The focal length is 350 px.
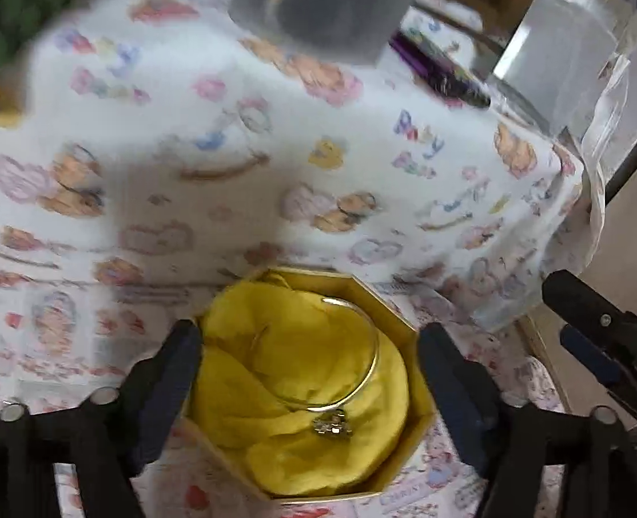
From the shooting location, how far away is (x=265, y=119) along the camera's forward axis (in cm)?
12.2

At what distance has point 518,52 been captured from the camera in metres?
0.18

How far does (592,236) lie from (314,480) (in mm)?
290

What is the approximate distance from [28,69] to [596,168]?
337 mm

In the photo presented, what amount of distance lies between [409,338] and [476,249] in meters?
0.12

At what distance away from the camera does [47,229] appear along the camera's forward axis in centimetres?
12.6

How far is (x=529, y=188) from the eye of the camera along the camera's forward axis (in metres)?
0.20

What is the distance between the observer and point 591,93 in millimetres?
184

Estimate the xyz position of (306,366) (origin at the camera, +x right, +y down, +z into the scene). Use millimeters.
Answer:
(-6, 57, 181)

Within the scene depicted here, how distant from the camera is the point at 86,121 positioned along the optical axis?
3.78 inches

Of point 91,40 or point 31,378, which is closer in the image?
point 91,40

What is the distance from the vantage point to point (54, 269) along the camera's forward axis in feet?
0.50

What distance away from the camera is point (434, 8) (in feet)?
0.64

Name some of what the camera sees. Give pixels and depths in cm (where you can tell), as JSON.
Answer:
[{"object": "clear pump bottle", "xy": [577, 40]}, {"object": "gold bangle", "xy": [354, 355]}, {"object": "gold octagonal box", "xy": [410, 444], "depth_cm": 14.8}, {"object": "small charm", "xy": [333, 424], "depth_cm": 16.5}]

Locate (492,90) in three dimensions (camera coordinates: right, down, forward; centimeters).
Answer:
(12.3, -11.5, 20.3)

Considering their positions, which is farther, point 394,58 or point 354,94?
point 394,58

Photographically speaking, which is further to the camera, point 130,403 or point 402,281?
point 402,281

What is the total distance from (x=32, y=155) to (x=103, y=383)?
11.5 centimetres
